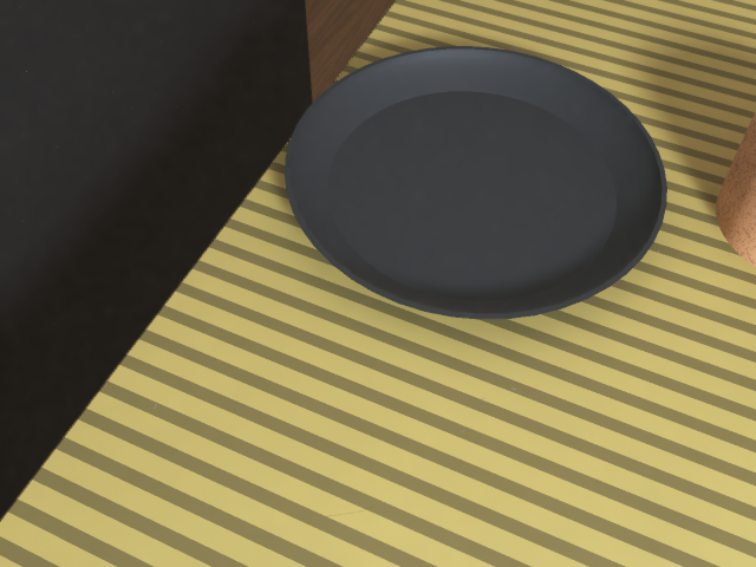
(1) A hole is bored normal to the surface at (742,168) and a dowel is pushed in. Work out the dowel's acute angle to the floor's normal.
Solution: 90°.
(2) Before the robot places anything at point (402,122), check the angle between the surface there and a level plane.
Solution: 0°.
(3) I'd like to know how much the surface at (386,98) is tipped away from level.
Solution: 31°.
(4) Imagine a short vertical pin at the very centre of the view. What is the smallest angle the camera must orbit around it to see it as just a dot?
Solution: 37°.
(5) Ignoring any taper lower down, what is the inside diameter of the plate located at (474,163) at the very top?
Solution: 214 mm.
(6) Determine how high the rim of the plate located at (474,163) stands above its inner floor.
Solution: 18 mm.
